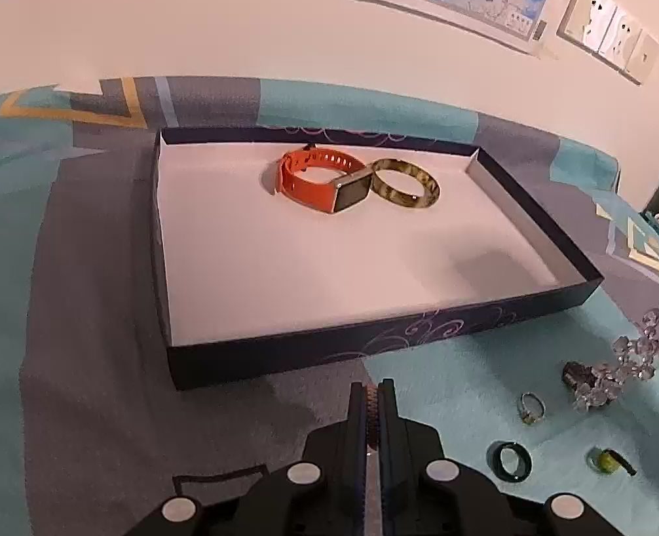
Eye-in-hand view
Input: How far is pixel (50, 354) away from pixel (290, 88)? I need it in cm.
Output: 29.2 centimeters
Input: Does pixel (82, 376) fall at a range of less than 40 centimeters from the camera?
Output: Yes.
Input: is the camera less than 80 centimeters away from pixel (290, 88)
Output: Yes.
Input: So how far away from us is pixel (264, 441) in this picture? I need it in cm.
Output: 15.4 centimeters.
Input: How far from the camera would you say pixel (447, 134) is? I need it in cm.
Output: Estimated at 42.4 centimeters.
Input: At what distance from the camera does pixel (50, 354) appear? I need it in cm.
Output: About 15.3 centimeters.
